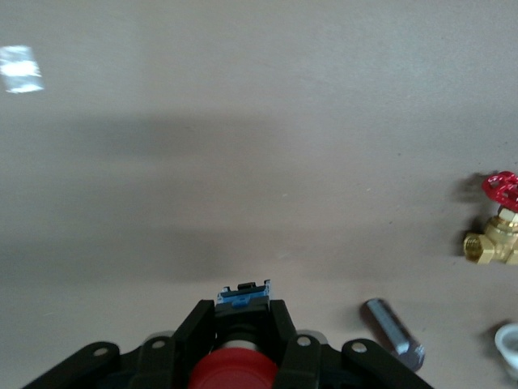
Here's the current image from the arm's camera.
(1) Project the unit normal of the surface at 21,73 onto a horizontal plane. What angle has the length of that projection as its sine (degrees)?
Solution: 0
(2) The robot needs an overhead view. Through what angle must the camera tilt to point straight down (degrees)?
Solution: 17
